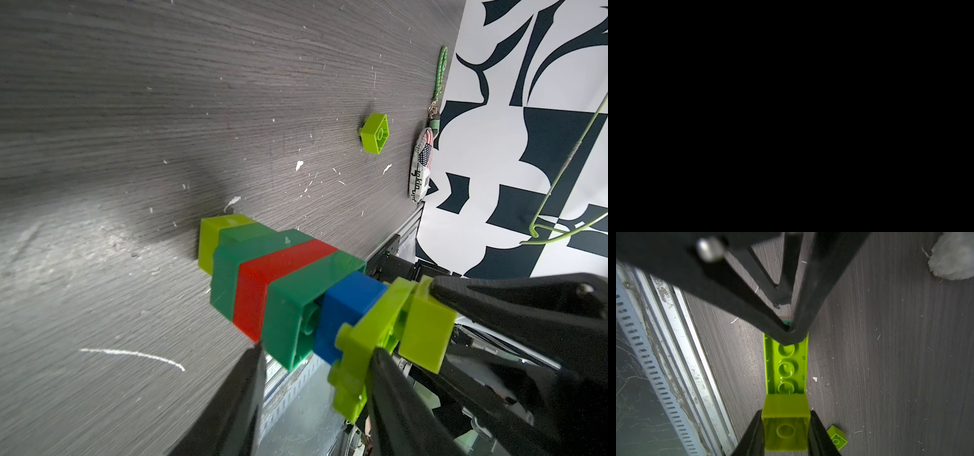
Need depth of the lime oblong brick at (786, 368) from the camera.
9.5 centimetres
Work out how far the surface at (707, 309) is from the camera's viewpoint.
21.2 centimetres
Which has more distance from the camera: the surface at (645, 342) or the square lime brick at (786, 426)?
The surface at (645, 342)
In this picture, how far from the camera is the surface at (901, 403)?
24.7 centimetres
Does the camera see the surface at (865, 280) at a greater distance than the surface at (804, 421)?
Yep
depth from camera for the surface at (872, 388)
24.0 centimetres
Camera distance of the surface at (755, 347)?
22.6 centimetres
